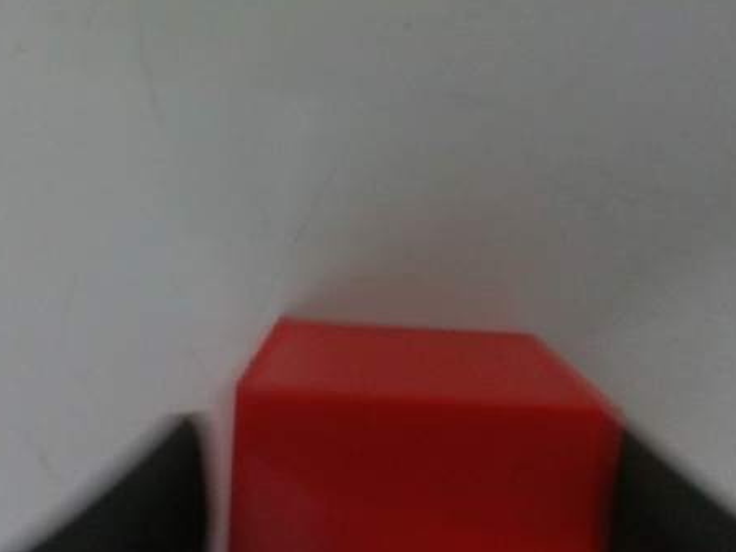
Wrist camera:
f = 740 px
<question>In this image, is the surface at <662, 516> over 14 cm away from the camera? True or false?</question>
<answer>false</answer>
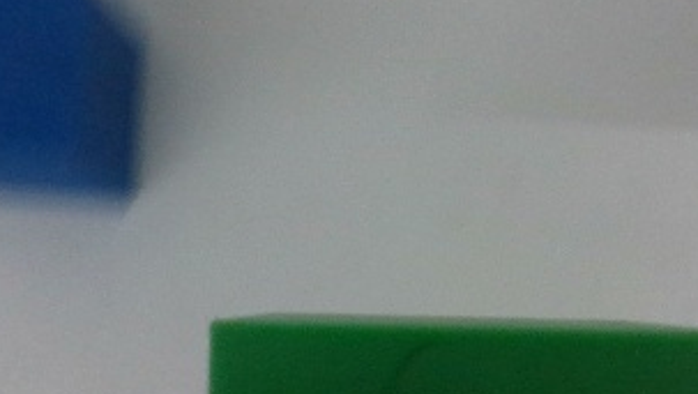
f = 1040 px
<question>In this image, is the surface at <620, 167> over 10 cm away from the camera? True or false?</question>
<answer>true</answer>
